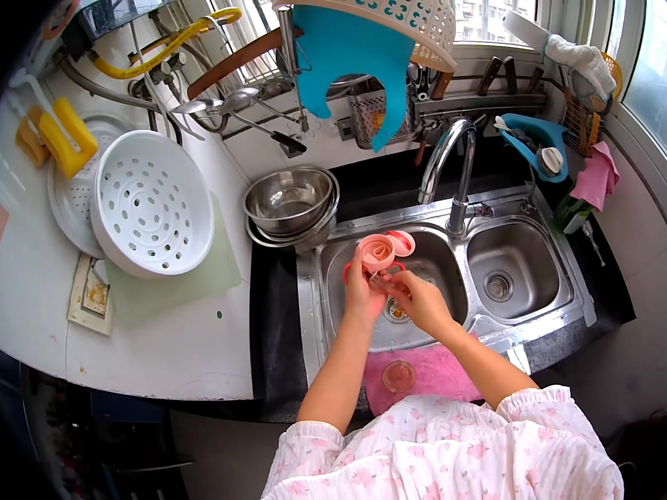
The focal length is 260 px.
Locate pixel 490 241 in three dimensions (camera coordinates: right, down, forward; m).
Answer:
(0.500, -0.026, 0.708)

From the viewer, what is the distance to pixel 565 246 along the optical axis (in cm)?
51.1

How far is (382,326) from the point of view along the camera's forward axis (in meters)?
0.76

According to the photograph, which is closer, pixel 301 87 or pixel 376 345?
pixel 301 87

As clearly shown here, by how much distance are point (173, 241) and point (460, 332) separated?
46.3cm

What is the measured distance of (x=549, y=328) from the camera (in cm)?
44.1

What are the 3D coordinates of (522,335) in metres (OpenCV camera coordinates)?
(0.443, 0.207, 0.462)

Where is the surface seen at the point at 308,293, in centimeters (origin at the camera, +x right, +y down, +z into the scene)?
(-6.8, 11.5, 66.8)

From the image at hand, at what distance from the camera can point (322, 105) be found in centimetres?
39.9

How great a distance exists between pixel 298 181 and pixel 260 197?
11.4 centimetres

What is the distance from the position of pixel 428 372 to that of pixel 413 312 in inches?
8.61

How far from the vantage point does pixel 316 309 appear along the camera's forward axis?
0.64 meters

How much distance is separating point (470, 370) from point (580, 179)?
52.7 centimetres

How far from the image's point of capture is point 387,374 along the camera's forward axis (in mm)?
499

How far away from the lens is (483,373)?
299 millimetres

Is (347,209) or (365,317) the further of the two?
(347,209)

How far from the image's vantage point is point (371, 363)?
548 millimetres

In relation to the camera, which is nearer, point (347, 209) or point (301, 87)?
point (301, 87)

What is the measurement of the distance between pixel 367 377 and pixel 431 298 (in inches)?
10.81

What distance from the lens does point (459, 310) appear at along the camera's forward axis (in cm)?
66.3

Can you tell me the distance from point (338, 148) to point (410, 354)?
591mm
